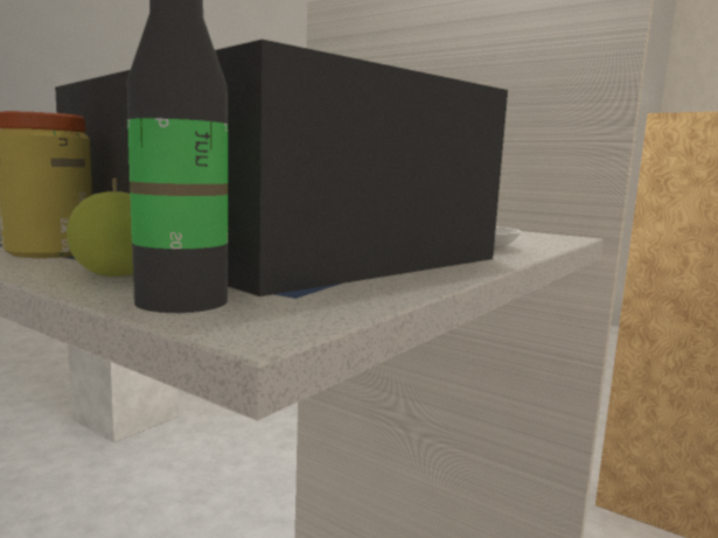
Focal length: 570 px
Seen from the camera, the jar at pixel <40, 180> lies at a depth of 49 cm.
The distance from the camera to the surface at <535, 149> comes out to 94 cm.
Of the surface at <439, 86> and the surface at <70, 97>, the one sitting further away is the surface at <70, 97>.
From where the picture was taken, the surface at <34, 253> is about 50 cm away.
Between the surface at <1, 207> and the surface at <218, 96>, the more distant from the lens is the surface at <1, 207>.
